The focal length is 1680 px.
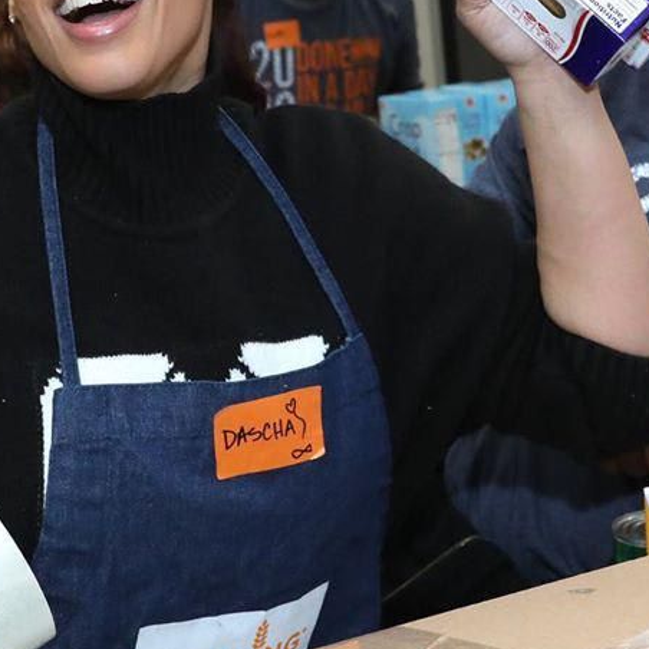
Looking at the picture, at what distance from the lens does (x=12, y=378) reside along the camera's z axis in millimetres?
1272

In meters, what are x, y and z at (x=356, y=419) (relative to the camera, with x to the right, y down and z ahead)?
(0.03, 0.08, 1.35)

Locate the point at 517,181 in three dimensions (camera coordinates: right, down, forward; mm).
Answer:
(208, -154, 1810)

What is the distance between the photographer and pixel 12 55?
205 centimetres

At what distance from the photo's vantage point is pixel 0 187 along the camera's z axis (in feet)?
4.36

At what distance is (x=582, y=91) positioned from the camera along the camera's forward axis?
1390 millimetres

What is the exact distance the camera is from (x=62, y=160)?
1349 millimetres

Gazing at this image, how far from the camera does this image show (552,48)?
1334 mm

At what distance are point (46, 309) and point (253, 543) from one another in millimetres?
239

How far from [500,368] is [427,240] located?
132 mm

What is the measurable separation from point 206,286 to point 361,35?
3.68 metres

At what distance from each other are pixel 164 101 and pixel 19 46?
2.38ft

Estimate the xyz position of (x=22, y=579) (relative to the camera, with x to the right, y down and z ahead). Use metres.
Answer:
(-0.17, 0.14, 0.96)

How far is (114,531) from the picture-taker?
1.26m

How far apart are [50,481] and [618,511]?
75cm

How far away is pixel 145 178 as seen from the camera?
135 cm

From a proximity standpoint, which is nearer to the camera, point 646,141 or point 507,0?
point 507,0

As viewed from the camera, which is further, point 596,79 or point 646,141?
point 646,141

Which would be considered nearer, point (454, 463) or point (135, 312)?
point (135, 312)

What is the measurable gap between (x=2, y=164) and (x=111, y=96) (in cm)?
10

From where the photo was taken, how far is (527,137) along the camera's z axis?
1409mm
